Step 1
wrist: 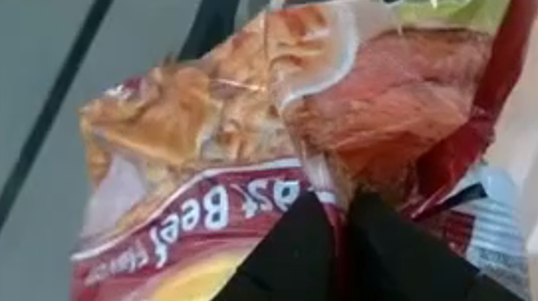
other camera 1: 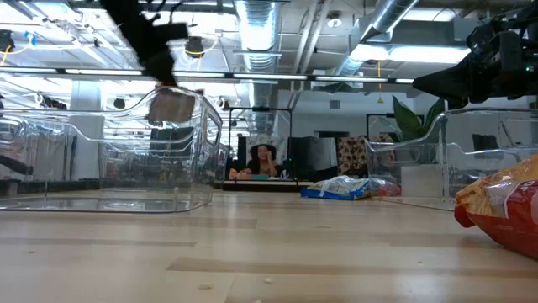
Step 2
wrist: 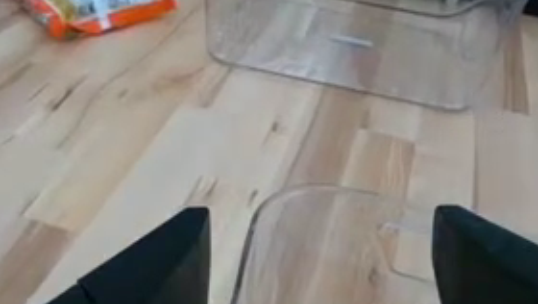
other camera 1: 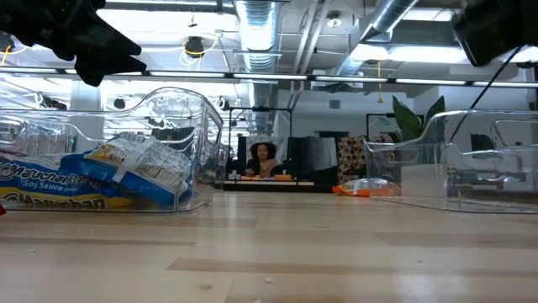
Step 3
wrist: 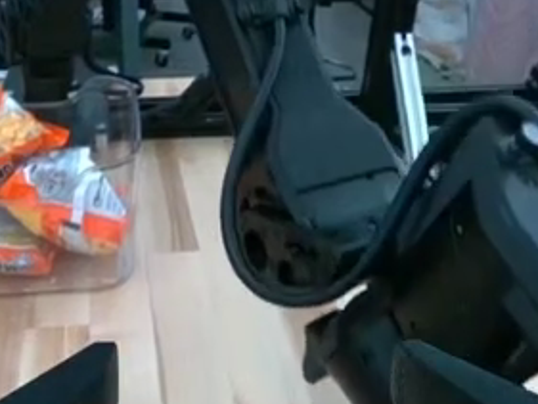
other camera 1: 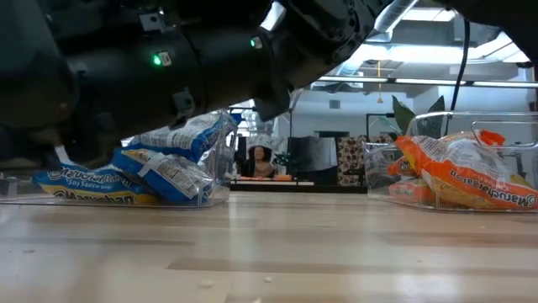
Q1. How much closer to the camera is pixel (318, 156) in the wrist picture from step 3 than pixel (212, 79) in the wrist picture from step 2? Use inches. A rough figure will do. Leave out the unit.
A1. 10

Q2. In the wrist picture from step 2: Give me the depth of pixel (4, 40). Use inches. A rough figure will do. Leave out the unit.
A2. 20

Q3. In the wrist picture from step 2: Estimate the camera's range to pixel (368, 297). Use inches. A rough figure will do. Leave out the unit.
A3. 14

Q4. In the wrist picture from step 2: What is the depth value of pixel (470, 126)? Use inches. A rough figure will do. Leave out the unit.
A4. 20

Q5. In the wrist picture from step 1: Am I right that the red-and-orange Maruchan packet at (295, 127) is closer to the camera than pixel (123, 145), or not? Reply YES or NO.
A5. YES

